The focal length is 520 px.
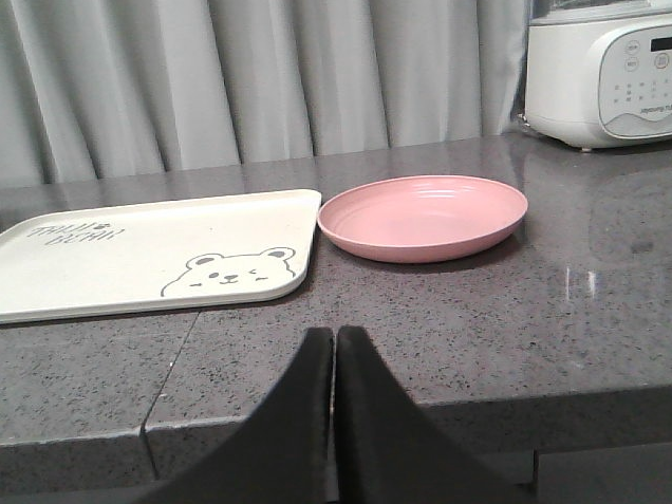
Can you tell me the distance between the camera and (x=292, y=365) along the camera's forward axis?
3.80 inches

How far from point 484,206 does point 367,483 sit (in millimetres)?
490

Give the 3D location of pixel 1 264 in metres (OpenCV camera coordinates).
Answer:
(-0.355, 0.013, 0.559)

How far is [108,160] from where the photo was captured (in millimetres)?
913

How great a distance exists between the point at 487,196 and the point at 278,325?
0.273m

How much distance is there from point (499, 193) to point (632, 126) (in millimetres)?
266

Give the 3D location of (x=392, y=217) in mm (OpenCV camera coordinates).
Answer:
(59, -36, 544)

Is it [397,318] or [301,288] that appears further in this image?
[301,288]

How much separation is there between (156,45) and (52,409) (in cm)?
67.0

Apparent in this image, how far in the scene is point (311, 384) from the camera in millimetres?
90

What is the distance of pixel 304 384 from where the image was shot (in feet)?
0.295

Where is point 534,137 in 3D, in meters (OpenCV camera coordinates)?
(0.312, -0.180, 0.821)

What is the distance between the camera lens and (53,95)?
0.848m

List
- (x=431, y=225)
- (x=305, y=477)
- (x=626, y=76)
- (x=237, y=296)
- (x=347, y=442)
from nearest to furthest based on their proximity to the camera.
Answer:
(x=305, y=477) < (x=347, y=442) < (x=237, y=296) < (x=431, y=225) < (x=626, y=76)

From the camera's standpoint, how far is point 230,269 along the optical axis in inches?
18.76

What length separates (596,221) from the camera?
1.618ft

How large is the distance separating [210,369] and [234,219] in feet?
0.938

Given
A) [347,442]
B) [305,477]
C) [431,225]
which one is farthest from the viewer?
[431,225]

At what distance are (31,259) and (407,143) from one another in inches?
23.15

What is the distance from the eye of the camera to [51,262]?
21.49 inches

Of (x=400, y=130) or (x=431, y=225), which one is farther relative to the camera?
(x=400, y=130)

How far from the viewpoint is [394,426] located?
78mm

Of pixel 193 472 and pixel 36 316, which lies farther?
pixel 36 316
